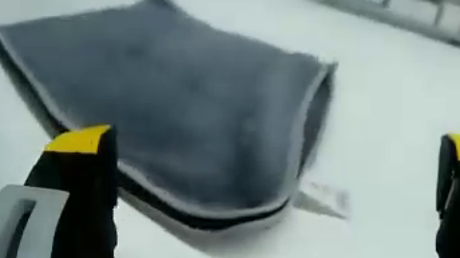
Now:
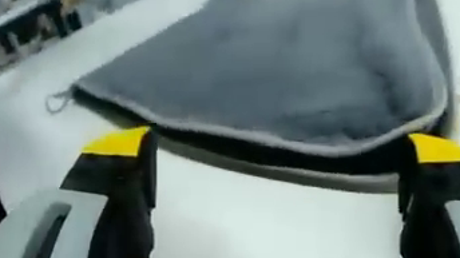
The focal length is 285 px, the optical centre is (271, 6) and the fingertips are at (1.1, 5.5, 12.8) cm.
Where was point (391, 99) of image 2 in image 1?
[243, 181]
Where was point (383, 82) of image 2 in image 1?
[244, 162]
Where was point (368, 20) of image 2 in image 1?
[263, 97]
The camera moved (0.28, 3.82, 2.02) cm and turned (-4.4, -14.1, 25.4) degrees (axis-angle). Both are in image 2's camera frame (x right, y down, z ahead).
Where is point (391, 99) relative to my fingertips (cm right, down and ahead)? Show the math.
Same point in image 1: (243, 181)
Lens distortion: too large to triangulate
Depth by eye ≈ 13.9 cm
Right of the camera ≈ 6.5 cm
Down from the camera ≈ 5.0 cm
Offset = (right, down, depth) - fingertips = (6.5, 5.0, 13.9) - (1.1, 5.5, 12.8) = (5.4, -0.5, 1.1) cm
Is that point where the fingertips would close? no
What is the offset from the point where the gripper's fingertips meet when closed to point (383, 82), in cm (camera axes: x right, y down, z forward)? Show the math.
Same point in image 1: (244, 162)
Lens distortion: too large to triangulate
Depth by eye ≈ 15.7 cm
Right of the camera ≈ 6.7 cm
Down from the camera ≈ 4.5 cm
Offset = (right, down, depth) - fingertips = (6.7, 4.5, 15.7) - (1.1, 5.5, 12.8) = (5.6, -1.0, 2.9) cm
Is that point where the fingertips would close? no
